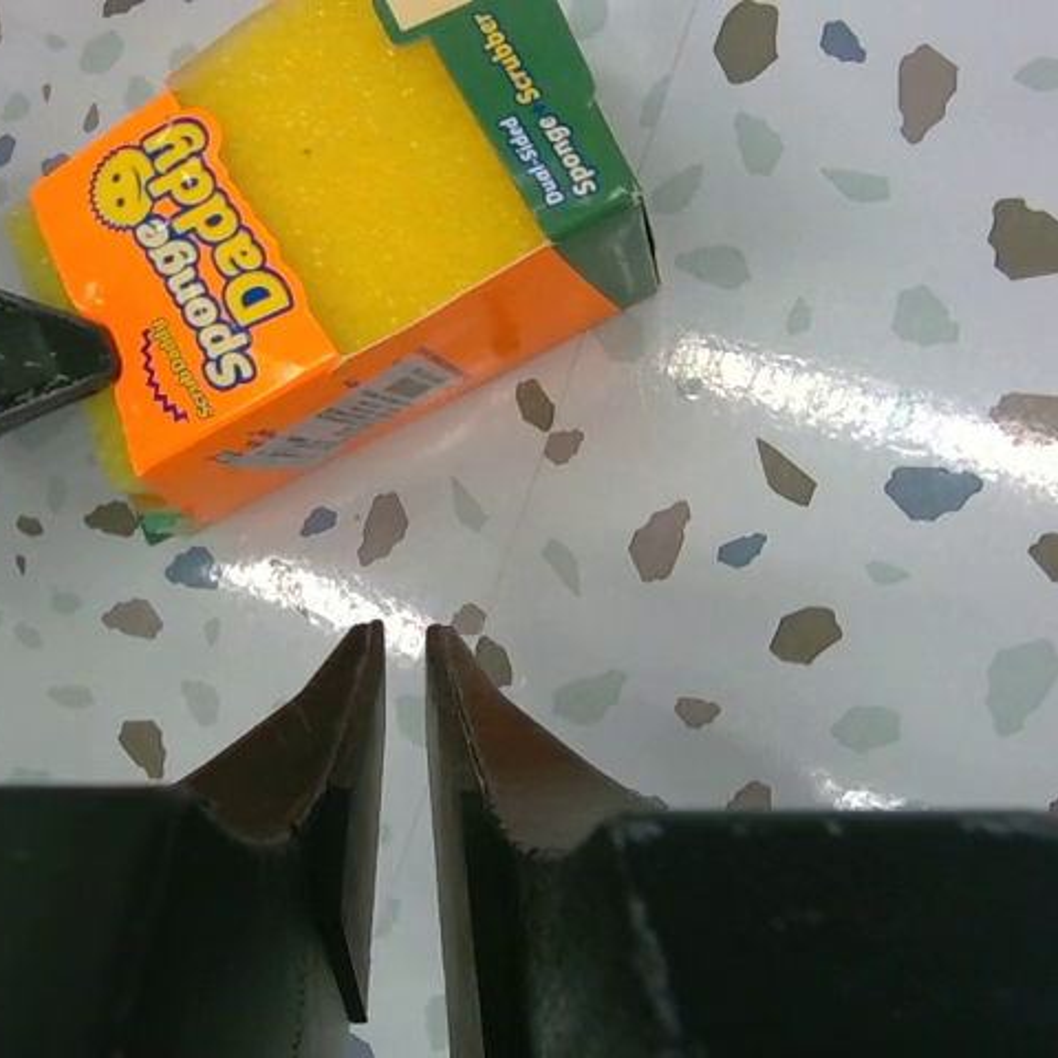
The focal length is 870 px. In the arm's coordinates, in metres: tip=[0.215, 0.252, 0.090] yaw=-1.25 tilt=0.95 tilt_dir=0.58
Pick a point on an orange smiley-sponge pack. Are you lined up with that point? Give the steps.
Orange smiley-sponge pack: pixel (375, 199)
Going straight down, the gripper lands at: (508, 620)
Gap right in the picture ~ -0.008 m
Gap up in the picture ~ 0.083 m
Picture right, in the arm's axes = (cos(yaw), sin(yaw)) = (cos(-1.25), sin(-1.25)) = (0.315, -0.949)
Picture up, in the arm's axes = (-sin(yaw), cos(yaw)) = (0.949, 0.315)
Move = gap right * picture right + gap up * picture up = -0.008 * (0.315, -0.949) + 0.083 * (0.949, 0.315) = (0.076, 0.034) m
Goal = tip + move = (0.215, 0.252) + (0.076, 0.034) = (0.291, 0.286) m
Distance to move = sqrt(0.076**2 + 0.034**2) = 0.083 m
Lined up (within 0.02 m)? 0.083 >= 0.02, so no
